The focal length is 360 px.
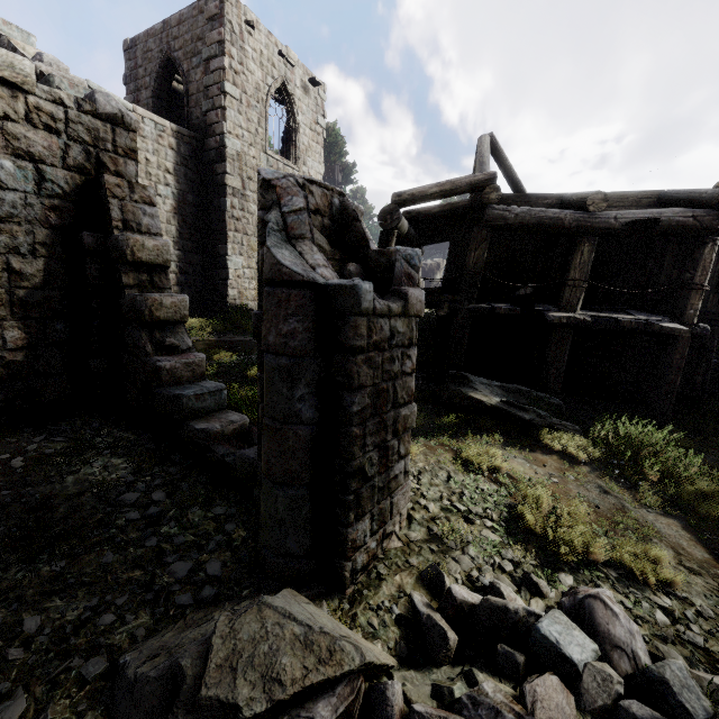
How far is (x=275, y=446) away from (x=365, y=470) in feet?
2.95

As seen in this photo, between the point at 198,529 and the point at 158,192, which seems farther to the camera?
the point at 158,192

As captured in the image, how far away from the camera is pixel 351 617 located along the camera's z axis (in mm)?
3309

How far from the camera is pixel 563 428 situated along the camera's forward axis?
7484 mm

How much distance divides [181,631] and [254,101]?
53.2 feet

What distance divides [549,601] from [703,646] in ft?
4.70

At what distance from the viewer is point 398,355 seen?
3818 millimetres

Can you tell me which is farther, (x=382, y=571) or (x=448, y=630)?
(x=382, y=571)

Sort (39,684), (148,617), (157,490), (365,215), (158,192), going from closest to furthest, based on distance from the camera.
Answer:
(39,684) → (148,617) → (157,490) → (158,192) → (365,215)

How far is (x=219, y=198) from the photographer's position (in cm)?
1310

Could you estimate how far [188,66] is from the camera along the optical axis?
13172 millimetres

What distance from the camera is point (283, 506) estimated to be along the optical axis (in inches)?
133

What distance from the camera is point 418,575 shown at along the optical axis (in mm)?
3832

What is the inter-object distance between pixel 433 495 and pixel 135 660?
368 cm

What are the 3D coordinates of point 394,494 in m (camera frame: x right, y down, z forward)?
(0.41, 1.55, 4.12)

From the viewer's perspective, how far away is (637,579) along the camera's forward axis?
4188 millimetres

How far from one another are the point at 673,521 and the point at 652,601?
204 cm

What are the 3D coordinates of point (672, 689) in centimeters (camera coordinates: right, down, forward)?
(225, 237, 258)

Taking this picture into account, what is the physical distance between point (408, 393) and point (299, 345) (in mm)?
1553

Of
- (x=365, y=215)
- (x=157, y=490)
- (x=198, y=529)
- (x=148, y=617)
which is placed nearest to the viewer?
(x=148, y=617)

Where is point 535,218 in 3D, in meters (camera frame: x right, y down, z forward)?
(3.95, -3.17, 8.09)

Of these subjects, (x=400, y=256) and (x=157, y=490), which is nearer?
(x=400, y=256)

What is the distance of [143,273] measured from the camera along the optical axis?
19.9 feet
